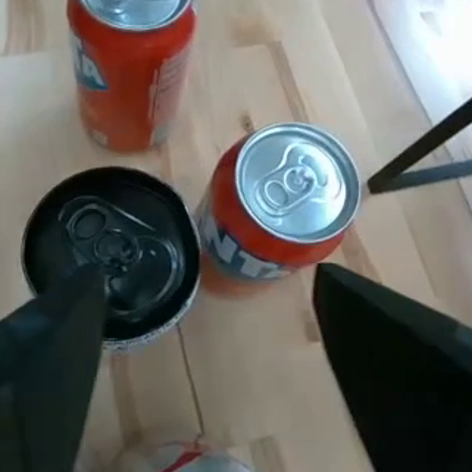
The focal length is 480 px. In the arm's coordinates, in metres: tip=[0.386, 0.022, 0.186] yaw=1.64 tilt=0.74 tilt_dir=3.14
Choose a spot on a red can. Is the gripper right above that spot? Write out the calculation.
Red can: at (131, 16)
Spot straight below the gripper: (173, 356)
Gap right in the image ≈ -0.027 m
Gap up in the image ≈ 0.140 m
Image right, in the arm's axes = (cos(yaw), sin(yaw)) = (cos(1.64), sin(1.64)) = (-0.069, 0.998)
Image up, in the arm's axes = (-sin(yaw), cos(yaw)) = (-0.998, -0.069)
Move = gap right × image right + gap up × image up = -0.027 × (-0.069, 0.998) + 0.140 × (-0.998, -0.069) = (-0.138, -0.037) m
Target = tip + move = (0.386, 0.022) + (-0.138, -0.037) = (0.248, -0.015) m
Distance to move = √((-0.138)² + (-0.037)²) = 0.143 m
Lined up (within 0.02 m)? 0.143 ≥ 0.02, so no
